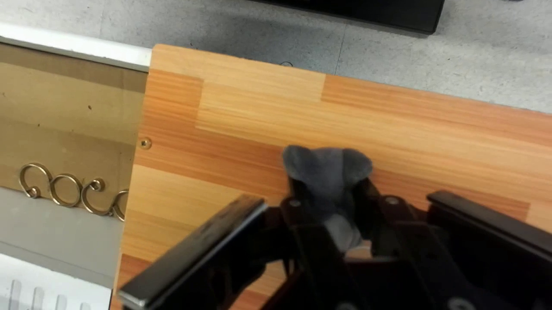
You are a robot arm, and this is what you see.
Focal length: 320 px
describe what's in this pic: A dark gripper is over a wood-patterned board with a soft grey item between its fingers, while brass-coloured rings sit off to the left and a grey floor shows behind.
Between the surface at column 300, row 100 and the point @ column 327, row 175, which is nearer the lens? The point @ column 327, row 175, it seems.
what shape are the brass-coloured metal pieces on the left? round, ring-like loops
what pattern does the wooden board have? It has a patchwork of light and darker orange-brown wood-grain strips.
